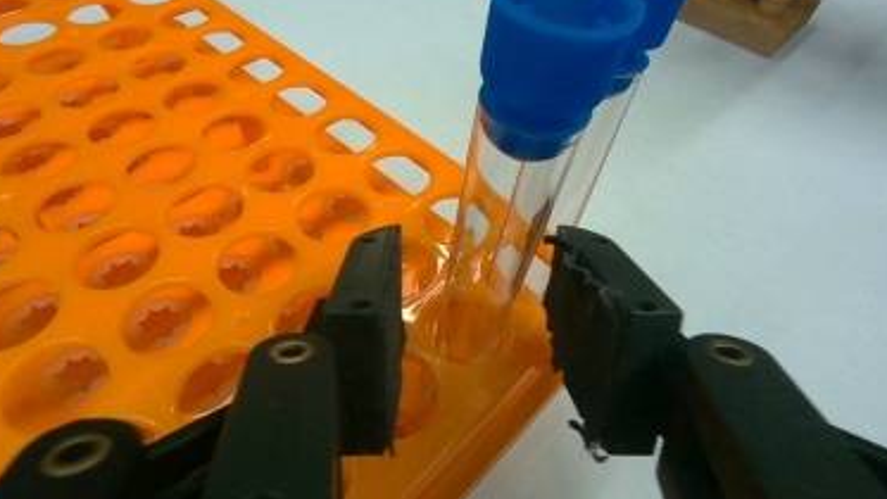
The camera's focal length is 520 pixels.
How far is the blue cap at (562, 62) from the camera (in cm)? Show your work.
Physical span ≈ 1.4 cm
Opposite edges: (481, 62), (619, 62)
Span in the image = 619 - 481 = 138 px
Distance from the camera = focal length · physical span / span in the image = 520 · 1.4 / 138 = 5.3 cm
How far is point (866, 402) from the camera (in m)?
0.162
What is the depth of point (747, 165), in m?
0.232
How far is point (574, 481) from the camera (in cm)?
14.1
